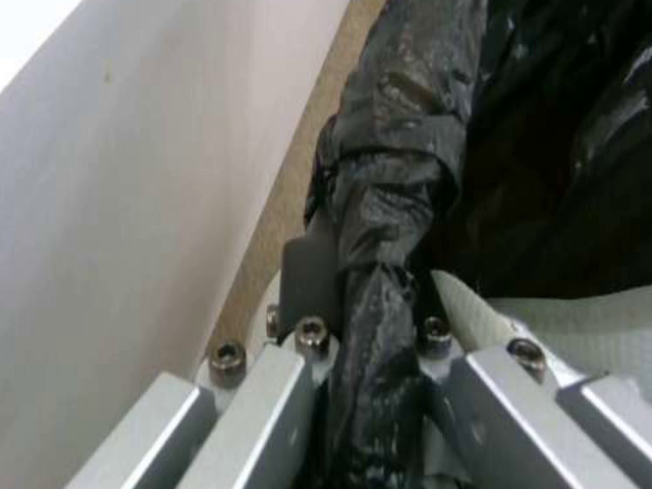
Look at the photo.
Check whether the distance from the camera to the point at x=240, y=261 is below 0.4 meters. no
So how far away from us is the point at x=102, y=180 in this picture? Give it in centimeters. 16.3 centimeters or so.
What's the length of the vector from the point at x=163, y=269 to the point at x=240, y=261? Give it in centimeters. 27.6 centimeters
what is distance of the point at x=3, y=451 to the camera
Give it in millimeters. Roughly 150 millimeters.
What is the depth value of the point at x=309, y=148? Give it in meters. 0.654 meters, roughly.
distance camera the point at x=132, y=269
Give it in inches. The camera is 8.6 inches from the point at x=132, y=269.
